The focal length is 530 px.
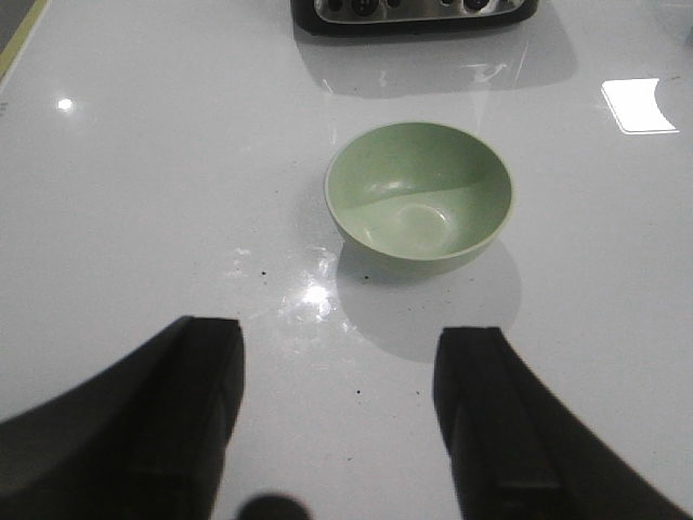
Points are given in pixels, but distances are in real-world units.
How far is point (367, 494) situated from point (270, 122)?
339mm

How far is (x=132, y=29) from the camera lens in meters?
0.618

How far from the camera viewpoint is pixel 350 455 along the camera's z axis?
32.3cm

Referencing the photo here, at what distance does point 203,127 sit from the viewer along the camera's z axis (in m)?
0.512

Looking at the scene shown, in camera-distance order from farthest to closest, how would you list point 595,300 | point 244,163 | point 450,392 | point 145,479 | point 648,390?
point 244,163 → point 595,300 → point 648,390 → point 450,392 → point 145,479

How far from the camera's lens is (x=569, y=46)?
0.570m

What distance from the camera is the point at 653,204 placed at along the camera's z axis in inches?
17.01

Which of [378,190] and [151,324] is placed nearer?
[151,324]

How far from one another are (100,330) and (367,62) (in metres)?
0.369

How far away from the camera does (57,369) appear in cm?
36.4

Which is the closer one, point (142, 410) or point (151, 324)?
point (142, 410)

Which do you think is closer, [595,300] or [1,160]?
[595,300]

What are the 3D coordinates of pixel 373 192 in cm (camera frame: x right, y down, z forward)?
(2.1, -3.6, 43.8)

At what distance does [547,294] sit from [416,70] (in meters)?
0.281

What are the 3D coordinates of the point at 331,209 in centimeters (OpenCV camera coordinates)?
(-1.1, -1.8, 35.8)

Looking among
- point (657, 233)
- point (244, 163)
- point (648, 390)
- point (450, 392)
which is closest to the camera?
point (450, 392)

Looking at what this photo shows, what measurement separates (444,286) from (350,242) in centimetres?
8.3

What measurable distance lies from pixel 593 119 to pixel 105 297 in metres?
0.448

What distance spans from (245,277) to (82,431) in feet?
1.095

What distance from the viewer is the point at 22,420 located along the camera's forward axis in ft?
0.244

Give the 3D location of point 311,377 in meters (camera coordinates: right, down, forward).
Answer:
(-0.024, 0.094, 0.354)

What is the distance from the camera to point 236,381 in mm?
110

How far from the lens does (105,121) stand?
521 mm
